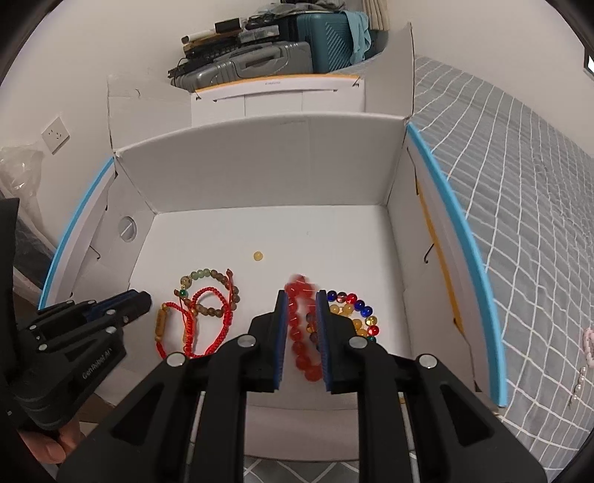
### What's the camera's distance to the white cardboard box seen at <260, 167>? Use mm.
230 mm

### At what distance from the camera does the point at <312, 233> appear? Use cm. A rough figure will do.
25 cm

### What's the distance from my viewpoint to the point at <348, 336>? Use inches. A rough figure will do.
3 in

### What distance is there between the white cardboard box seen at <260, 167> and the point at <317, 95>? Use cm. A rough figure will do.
24 cm

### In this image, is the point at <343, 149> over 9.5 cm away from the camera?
Yes

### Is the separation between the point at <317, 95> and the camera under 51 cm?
Yes

